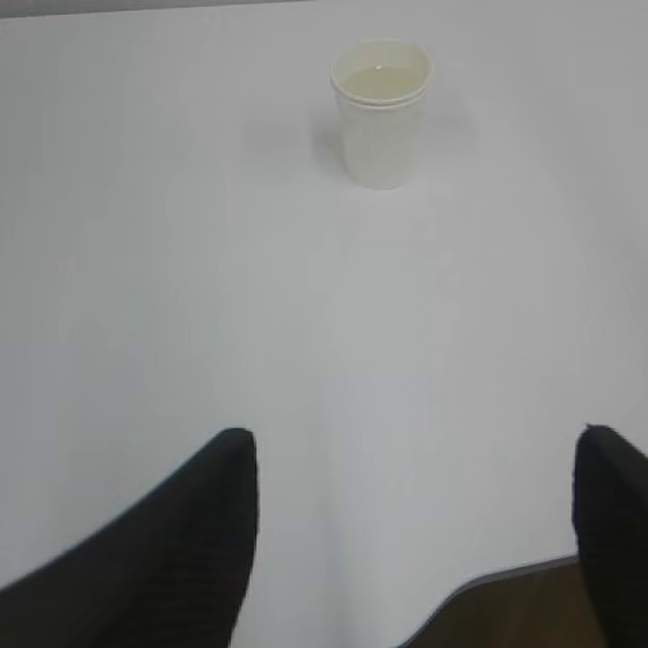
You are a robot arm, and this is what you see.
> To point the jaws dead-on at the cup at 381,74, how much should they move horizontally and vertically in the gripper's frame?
left by 0.9 in, up by 2.2 in
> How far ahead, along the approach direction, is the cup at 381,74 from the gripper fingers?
about 16.3 in
